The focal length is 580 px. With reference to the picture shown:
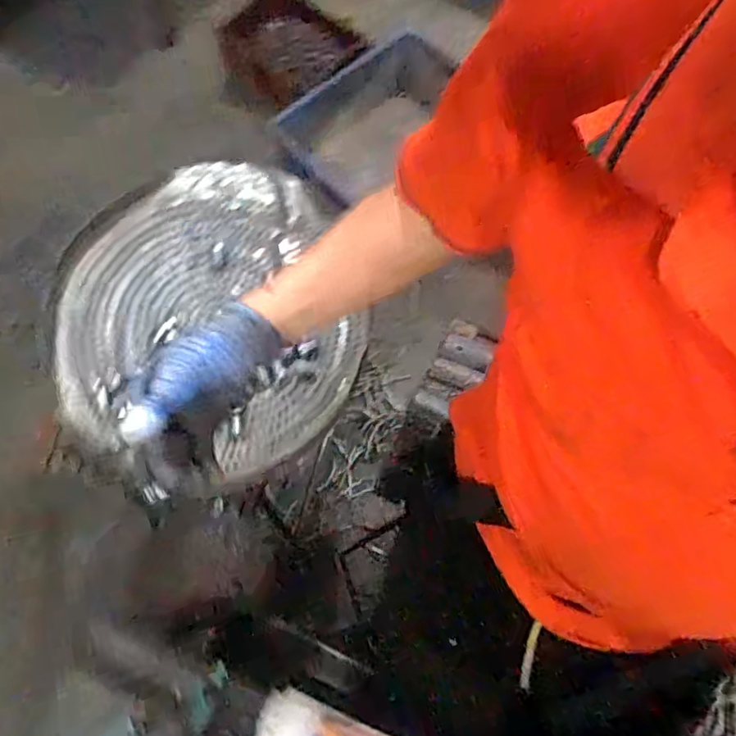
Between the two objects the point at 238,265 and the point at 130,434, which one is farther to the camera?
the point at 238,265

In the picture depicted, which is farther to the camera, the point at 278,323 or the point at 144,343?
the point at 144,343

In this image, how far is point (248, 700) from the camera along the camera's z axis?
0.521 meters

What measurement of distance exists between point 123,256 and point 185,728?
0.524m

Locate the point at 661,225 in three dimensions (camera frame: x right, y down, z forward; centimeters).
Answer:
(11.1, -5.4, 22.0)

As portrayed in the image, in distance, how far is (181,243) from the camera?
73.2 cm

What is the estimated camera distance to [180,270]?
724 millimetres

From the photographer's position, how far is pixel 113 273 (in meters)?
0.718

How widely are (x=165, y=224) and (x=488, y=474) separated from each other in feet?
1.661

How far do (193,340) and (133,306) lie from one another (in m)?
0.343

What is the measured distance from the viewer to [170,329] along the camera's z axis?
2.259ft

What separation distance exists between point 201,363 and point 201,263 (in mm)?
370

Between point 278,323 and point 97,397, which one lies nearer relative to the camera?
point 278,323

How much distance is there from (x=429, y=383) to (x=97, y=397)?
391 mm

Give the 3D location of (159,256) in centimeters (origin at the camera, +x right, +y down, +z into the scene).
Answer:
(-26.1, -14.0, 72.6)

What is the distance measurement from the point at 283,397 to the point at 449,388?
0.209 m

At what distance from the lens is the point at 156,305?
70.9 centimetres

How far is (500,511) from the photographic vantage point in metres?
0.501

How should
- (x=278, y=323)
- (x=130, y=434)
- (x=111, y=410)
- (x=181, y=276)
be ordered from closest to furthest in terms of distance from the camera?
(x=130, y=434) → (x=278, y=323) → (x=111, y=410) → (x=181, y=276)

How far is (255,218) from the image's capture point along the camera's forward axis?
738 mm

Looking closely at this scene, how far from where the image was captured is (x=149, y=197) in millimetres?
733

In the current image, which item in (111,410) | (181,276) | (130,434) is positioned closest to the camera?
(130,434)

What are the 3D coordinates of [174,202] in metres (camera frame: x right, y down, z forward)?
(-0.245, -0.210, 0.738)
